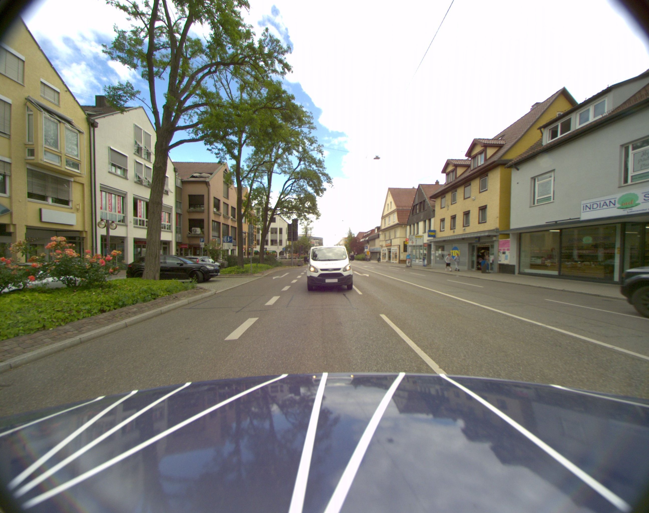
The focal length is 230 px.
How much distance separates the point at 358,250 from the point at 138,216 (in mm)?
63360

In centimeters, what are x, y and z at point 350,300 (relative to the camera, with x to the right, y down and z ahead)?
(90, 153, 839)

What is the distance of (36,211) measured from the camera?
14.1 meters

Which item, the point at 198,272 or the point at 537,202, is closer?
the point at 198,272

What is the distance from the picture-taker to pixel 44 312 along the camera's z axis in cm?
476

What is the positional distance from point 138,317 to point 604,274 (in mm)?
20415

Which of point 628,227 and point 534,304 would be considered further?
point 628,227

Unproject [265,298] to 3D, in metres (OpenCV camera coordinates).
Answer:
(-2.38, 1.54, 8.96)

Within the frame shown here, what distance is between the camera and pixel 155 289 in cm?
775

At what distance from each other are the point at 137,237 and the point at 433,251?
32227mm

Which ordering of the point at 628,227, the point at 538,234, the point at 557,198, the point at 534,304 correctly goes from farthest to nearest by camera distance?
the point at 538,234, the point at 557,198, the point at 628,227, the point at 534,304

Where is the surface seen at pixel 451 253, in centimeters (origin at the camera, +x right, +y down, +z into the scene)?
(1360, -61, 2463)

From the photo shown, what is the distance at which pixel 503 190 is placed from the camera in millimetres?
17843

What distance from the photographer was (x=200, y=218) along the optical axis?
30.8 meters

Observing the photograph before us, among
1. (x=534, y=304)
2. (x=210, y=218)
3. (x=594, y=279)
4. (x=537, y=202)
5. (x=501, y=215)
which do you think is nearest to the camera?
(x=534, y=304)

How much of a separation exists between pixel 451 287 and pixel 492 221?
11.4 m

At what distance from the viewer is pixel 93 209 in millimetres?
17471

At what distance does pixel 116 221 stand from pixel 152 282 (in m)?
16.3

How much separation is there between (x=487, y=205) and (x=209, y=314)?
72.6 feet

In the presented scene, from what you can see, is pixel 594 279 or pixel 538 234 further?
pixel 538 234

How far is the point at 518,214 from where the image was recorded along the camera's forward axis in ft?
53.0

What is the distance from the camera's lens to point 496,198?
18.3 m

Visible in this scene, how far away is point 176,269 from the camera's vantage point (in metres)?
13.3
